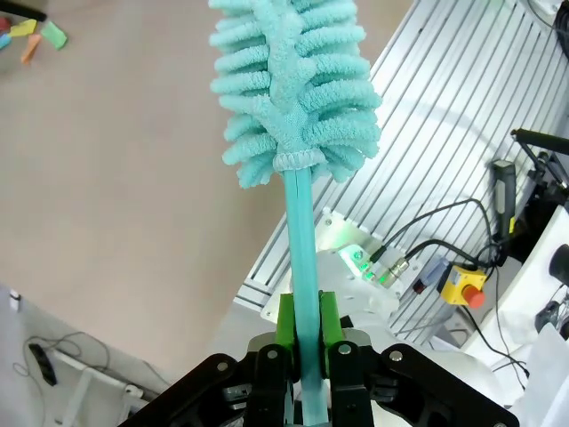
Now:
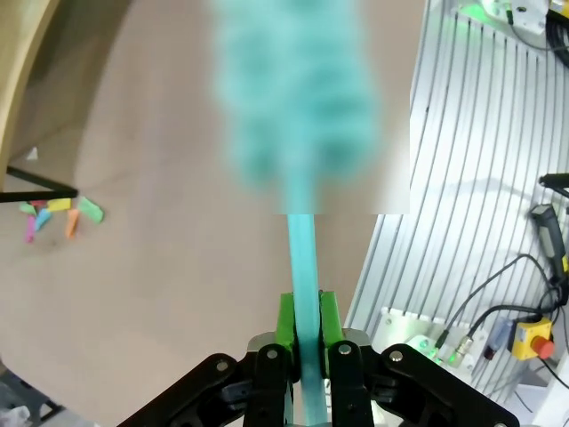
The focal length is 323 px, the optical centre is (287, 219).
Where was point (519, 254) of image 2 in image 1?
[471, 198]
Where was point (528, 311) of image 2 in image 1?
[466, 258]
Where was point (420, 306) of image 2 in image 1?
[362, 216]
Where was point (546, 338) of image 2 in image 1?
[478, 289]
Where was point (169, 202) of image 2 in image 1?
[138, 34]
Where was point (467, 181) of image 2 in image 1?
[439, 108]
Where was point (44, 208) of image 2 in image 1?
[6, 33]
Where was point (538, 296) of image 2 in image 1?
[478, 247]
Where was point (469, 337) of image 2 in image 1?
[406, 260]
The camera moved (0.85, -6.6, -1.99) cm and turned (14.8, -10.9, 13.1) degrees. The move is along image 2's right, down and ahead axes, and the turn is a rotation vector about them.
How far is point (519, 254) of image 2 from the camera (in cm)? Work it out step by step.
Same point in image 1: (471, 198)
Lens distortion: too large to triangulate
Depth ≈ 51.4 cm
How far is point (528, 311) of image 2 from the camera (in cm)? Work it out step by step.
Same point in image 1: (466, 258)
Lens distortion: too large to triangulate
Depth ≈ 50.6 cm
